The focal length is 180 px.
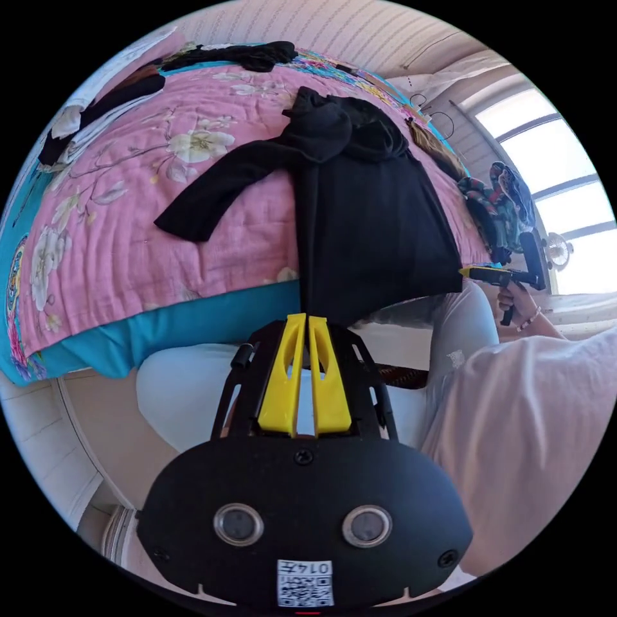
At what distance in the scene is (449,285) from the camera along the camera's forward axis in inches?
15.34

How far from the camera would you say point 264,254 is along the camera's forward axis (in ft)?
0.661

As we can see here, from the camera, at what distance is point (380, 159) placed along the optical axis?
28.7 cm

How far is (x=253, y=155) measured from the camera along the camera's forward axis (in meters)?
0.163

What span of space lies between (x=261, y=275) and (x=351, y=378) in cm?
17.0

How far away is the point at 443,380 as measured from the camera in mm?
269

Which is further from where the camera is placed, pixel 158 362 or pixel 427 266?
pixel 427 266

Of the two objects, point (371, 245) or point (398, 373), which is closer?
point (371, 245)

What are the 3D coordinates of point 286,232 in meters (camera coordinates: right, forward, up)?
(-0.031, 0.208, 0.101)

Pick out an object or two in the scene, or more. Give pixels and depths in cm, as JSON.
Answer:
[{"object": "black long sleeve", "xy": [366, 218], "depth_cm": 25.2}]

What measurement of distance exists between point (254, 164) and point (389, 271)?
25.9 centimetres

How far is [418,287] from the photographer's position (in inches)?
13.70

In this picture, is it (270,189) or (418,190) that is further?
(418,190)

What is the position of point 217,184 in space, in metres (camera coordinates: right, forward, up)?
(-0.108, 0.159, 0.149)

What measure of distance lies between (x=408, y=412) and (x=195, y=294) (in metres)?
0.333

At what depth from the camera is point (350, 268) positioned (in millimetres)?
250

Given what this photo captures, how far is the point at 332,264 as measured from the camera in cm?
23.6

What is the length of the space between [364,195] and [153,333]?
1.203ft
